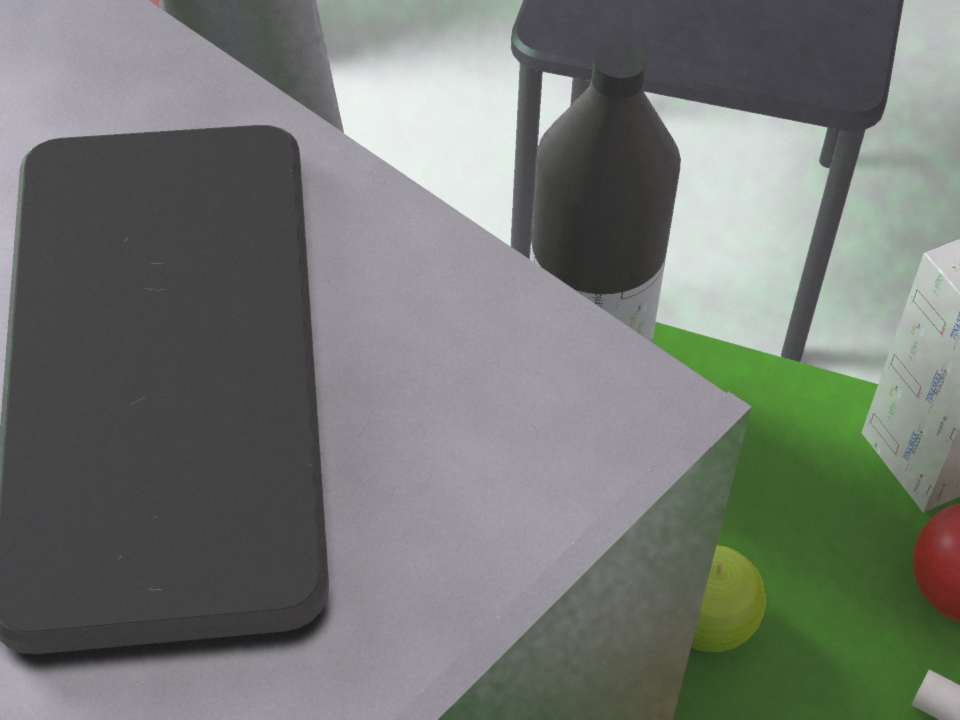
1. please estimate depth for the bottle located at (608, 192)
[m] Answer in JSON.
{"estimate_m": 0.98}
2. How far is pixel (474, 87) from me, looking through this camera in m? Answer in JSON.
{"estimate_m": 2.55}
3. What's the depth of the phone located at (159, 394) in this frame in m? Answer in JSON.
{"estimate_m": 0.40}
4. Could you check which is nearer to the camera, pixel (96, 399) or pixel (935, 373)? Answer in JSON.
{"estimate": "pixel (96, 399)"}
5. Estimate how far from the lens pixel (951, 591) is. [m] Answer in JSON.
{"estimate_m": 1.04}
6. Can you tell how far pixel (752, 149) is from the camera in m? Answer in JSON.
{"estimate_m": 2.48}
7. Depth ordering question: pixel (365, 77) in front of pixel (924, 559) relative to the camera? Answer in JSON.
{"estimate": false}
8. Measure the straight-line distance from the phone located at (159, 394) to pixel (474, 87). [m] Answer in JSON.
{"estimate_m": 2.19}
